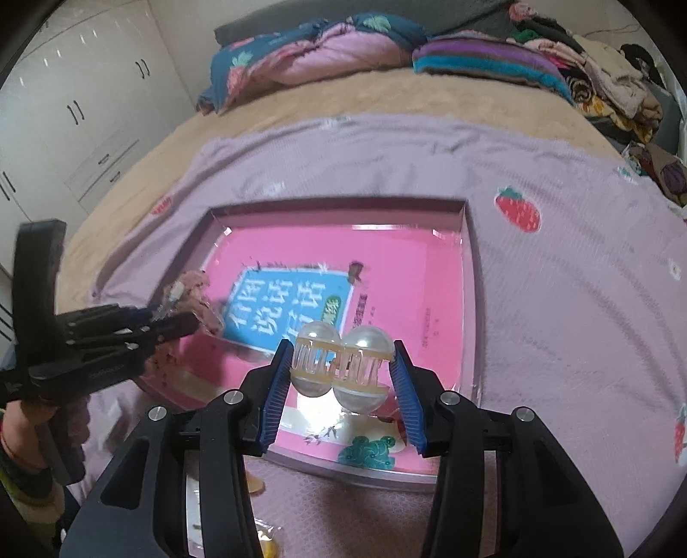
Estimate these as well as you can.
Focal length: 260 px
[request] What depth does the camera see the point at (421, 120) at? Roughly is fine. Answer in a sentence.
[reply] The camera sees the point at (421, 120) at a depth of 40cm.
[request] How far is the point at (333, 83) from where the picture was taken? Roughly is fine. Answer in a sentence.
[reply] From the viewpoint of this photo, the point at (333, 83) is 79cm away.
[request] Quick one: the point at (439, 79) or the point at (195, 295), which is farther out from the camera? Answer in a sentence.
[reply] Between the point at (195, 295) and the point at (439, 79), the object deeper in the scene is the point at (439, 79).
